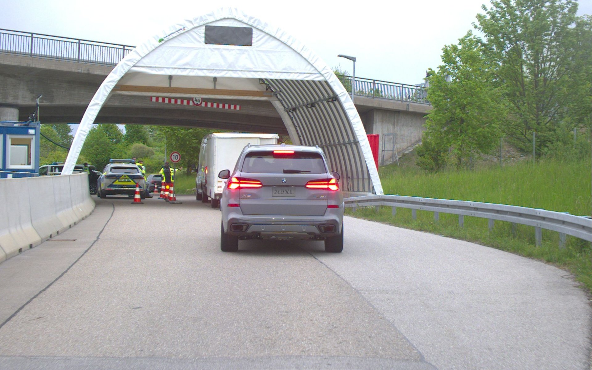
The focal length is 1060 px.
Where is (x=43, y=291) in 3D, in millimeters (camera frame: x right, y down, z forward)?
(-2859, 1251, 12060)

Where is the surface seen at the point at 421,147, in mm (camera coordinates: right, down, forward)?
(8073, -2123, 67091)

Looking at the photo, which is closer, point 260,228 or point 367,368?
point 367,368

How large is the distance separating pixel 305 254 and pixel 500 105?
3172 cm

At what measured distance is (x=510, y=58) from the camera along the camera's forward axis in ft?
167

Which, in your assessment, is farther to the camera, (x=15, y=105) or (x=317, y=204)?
(x=15, y=105)

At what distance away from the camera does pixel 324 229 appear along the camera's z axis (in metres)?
16.0

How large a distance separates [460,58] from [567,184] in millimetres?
21693

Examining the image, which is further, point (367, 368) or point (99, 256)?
point (99, 256)

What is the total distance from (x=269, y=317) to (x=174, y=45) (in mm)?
25540

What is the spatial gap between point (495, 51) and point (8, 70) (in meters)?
23.8

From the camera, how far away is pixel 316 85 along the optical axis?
40.2 metres

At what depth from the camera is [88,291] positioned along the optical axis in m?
12.1

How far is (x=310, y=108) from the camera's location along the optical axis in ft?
142

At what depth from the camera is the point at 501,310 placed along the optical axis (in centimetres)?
1094

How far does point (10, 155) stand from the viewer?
1700 inches

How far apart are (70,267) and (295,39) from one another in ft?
72.2

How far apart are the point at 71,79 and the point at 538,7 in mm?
23467

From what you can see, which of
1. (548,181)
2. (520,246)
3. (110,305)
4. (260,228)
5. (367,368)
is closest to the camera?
(367,368)

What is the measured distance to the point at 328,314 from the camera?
10.5 metres

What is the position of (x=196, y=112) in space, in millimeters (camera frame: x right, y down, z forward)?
(-5952, -4167, 64313)

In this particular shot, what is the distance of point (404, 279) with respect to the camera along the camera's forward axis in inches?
539

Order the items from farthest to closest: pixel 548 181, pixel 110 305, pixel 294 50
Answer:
pixel 294 50, pixel 548 181, pixel 110 305
